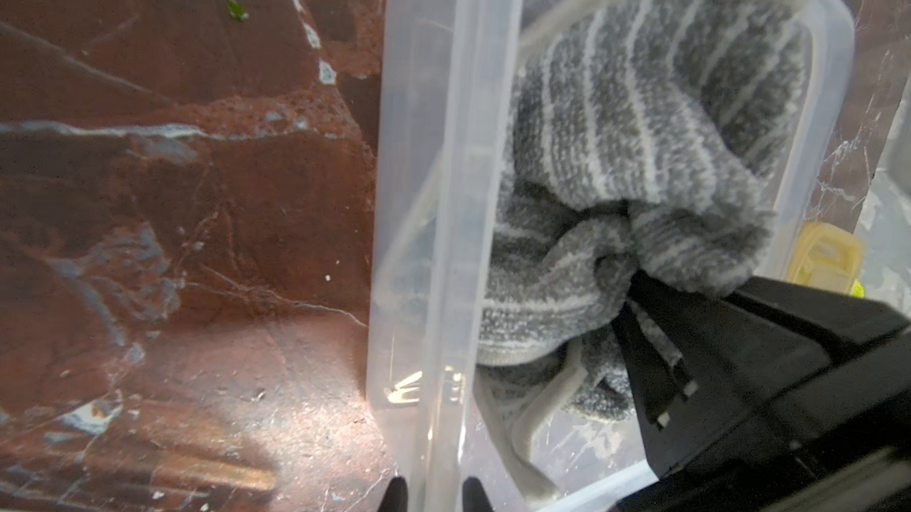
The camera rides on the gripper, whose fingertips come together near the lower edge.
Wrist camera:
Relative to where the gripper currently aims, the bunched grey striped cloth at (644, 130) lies 5.1 centimetres right and 8.5 centimetres up.
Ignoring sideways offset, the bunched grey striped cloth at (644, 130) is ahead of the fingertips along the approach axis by 3.3 centimetres.
